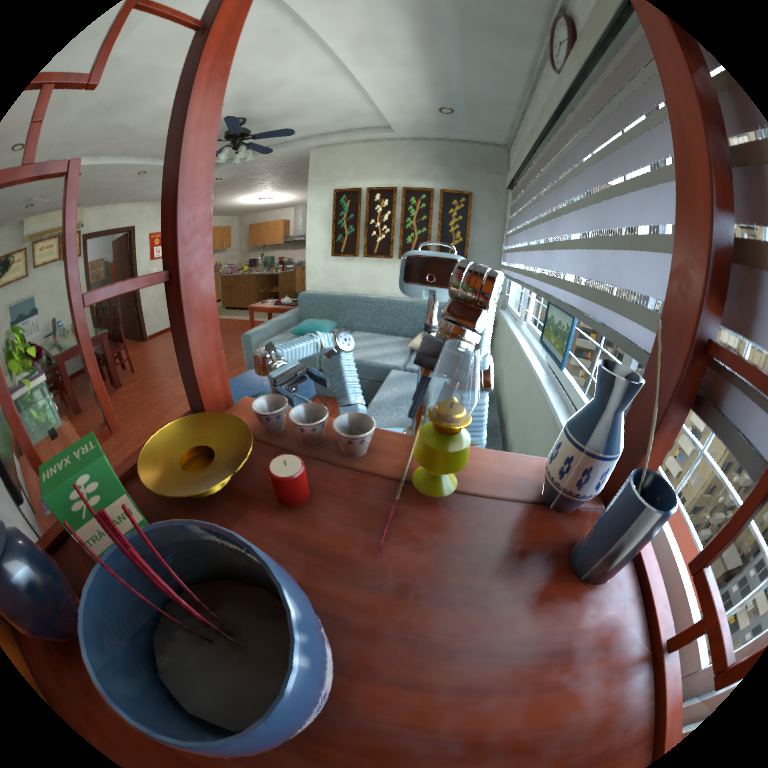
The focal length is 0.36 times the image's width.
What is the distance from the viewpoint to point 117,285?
22.5 centimetres

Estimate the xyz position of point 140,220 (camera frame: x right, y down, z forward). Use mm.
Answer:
(-4225, -2837, 2941)

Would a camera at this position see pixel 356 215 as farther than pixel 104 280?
No

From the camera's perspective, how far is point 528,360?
1.235 m

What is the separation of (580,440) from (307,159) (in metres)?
4.098

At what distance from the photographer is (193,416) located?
0.354 m

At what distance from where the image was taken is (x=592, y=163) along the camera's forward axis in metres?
0.464

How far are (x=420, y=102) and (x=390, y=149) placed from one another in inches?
35.72

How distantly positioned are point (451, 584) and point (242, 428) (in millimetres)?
318

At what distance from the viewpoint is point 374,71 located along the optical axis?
3.147 feet

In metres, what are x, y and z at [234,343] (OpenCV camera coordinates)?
(-2.204, -0.597, 3.700)

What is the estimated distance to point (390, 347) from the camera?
2.503m

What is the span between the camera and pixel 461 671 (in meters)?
0.135

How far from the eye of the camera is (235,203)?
16.391ft

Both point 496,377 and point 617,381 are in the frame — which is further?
point 496,377

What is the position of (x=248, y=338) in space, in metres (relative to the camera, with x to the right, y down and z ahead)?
(-1.254, -0.421, 2.365)

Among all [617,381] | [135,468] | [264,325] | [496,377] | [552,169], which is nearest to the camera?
[617,381]

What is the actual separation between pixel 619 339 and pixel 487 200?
2.541 meters

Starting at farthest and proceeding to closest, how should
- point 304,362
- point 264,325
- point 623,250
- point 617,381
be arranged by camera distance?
1. point 264,325
2. point 304,362
3. point 623,250
4. point 617,381

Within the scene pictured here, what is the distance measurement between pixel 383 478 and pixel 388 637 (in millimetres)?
200

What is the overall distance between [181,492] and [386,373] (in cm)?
196.8

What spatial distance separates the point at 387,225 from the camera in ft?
8.434

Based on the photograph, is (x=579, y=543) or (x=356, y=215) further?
(x=356, y=215)
